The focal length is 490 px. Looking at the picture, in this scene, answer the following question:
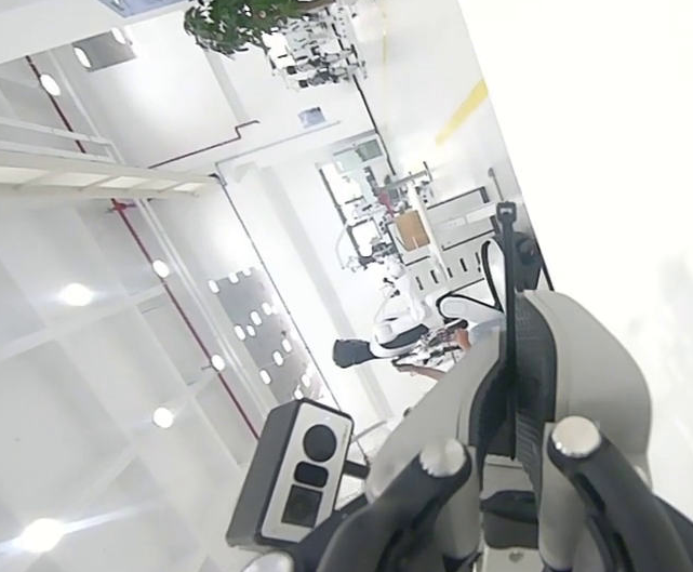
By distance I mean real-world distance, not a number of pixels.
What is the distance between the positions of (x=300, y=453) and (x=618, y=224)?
239 mm

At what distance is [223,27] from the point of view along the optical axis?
18.558 ft

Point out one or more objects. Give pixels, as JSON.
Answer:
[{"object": "zip tie", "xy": [510, 240]}]

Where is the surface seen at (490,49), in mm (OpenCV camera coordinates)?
(135, -221, 446)

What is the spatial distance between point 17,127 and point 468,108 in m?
5.002

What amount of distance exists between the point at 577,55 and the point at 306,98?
681.8 cm

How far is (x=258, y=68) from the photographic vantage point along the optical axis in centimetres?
664.0

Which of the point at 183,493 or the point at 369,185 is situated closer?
the point at 183,493

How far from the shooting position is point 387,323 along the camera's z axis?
306.7 cm

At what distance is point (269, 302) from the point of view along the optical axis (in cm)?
702.5

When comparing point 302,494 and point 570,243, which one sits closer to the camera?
point 302,494

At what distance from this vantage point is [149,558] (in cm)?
511.0

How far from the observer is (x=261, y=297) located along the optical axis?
704.7 centimetres

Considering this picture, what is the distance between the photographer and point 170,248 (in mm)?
7199

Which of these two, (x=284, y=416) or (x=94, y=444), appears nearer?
(x=284, y=416)

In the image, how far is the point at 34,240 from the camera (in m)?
6.125

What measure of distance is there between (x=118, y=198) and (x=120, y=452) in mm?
3316

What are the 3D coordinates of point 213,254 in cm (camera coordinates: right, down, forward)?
(-155.1, -36.8, 721.7)
